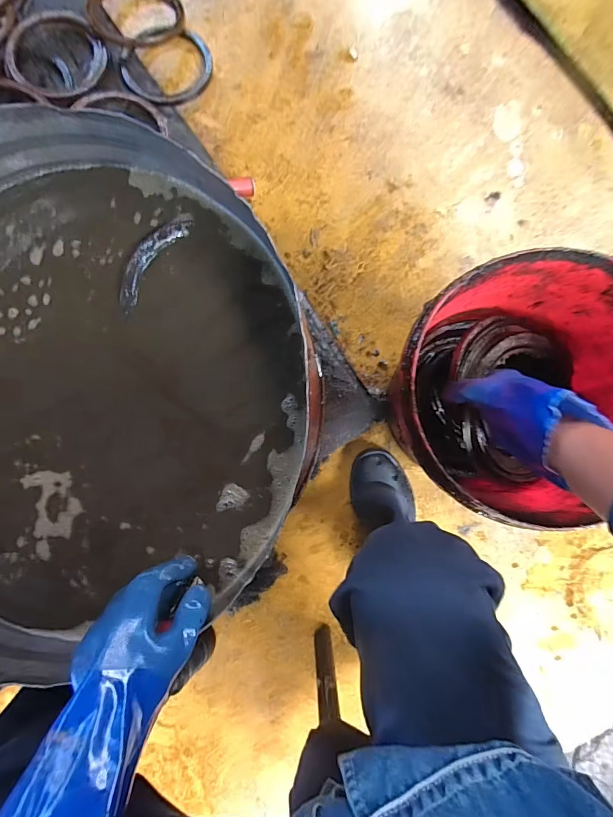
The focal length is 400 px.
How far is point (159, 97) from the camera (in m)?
0.862
